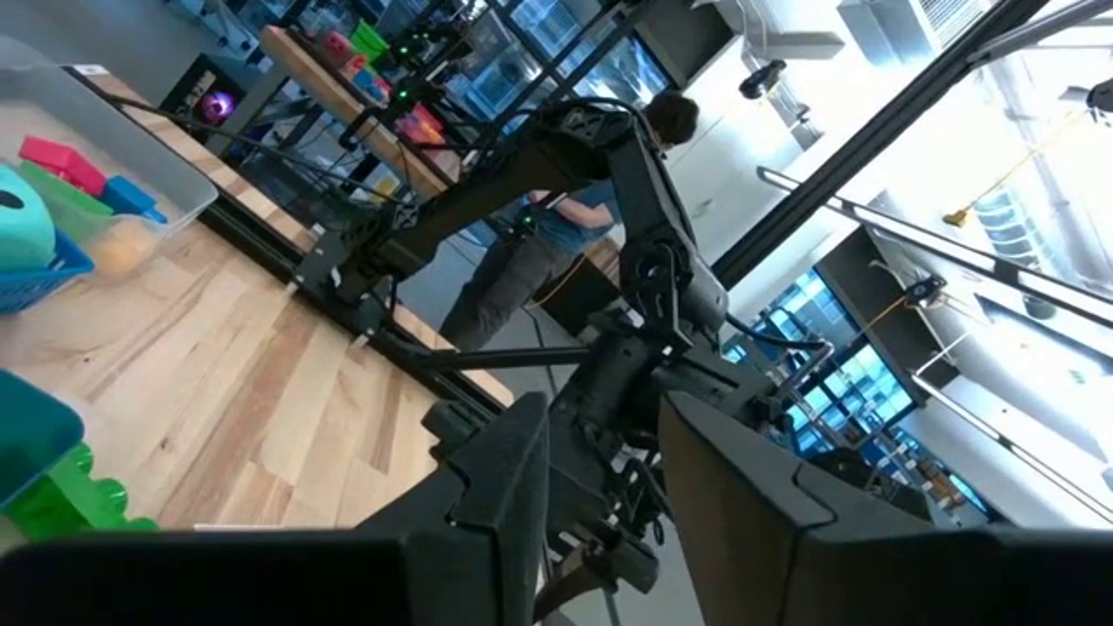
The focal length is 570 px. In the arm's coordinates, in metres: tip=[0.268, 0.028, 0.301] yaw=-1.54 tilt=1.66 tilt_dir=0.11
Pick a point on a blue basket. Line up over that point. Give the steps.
Blue basket: at (28, 289)
Going straight down, the gripper lands: below the image
Offset right in the image ≈ -0.245 m
Offset up in the image ≈ 0.257 m
Image right, in the arm's axes = (cos(yaw), sin(yaw)) = (cos(-1.54), sin(-1.54)) = (0.031, -1.000)
Image up, in the arm's axes = (-sin(yaw), cos(yaw)) = (1.000, 0.031)
Move = offset right × image right + offset up × image up = -0.245 × (0.031, -1.000) + 0.257 × (1.000, 0.031) = (0.249, 0.253) m
Target = tip + move = (0.268, 0.028) + (0.249, 0.253) = (0.517, 0.281) m
Distance to move = √(0.249² + 0.253²) = 0.355 m
Lined up before the move (within 0.02 m)? 0.355 ≥ 0.02, so no
